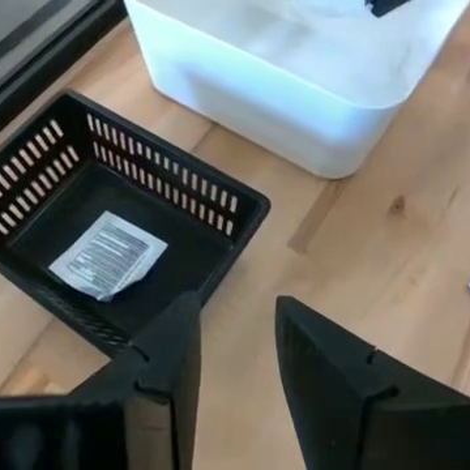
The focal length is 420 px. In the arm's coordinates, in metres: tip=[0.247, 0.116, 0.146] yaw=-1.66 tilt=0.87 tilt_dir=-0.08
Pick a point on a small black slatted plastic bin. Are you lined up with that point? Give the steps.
Small black slatted plastic bin: at (85, 165)
Where the gripper would land, going straight down: (227, 403)
Offset right in the picture ≈ -0.095 m
Offset up in the picture ≈ 0.156 m
Picture right, in the arm's axes = (cos(yaw), sin(yaw)) = (cos(-1.66), sin(-1.66)) = (-0.089, -0.996)
Picture up, in the arm's axes = (-sin(yaw), cos(yaw)) = (0.996, -0.089)
Move = offset right · picture right + offset up · picture up = -0.095 · (-0.089, -0.996) + 0.156 · (0.996, -0.089) = (0.164, 0.081) m
New position = tip + move = (0.247, 0.116) + (0.164, 0.081) = (0.411, 0.197) m
Distance to move = √(0.164² + 0.081²) = 0.183 m
Lined up (within 0.02 m)? 0.183 ≥ 0.02, so no
